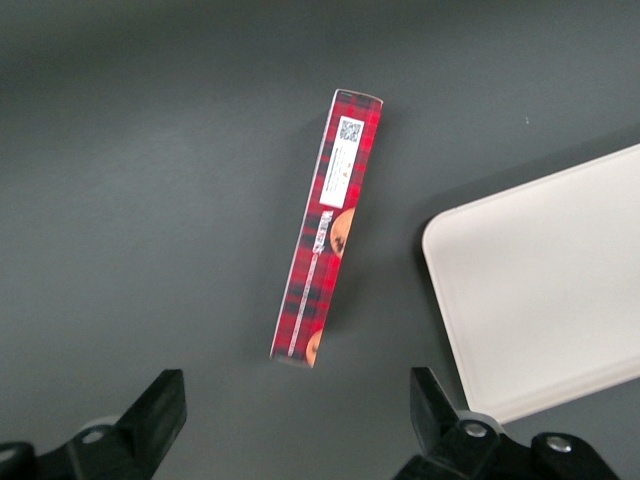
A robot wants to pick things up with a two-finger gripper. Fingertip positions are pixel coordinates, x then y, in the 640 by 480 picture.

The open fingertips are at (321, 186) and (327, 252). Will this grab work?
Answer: No

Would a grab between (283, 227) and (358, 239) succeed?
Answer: Yes

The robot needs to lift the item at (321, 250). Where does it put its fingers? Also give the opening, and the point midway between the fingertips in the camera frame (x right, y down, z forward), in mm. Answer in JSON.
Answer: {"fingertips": [[289, 222], [353, 238]], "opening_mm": 61, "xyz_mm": [-1, -14, 357]}

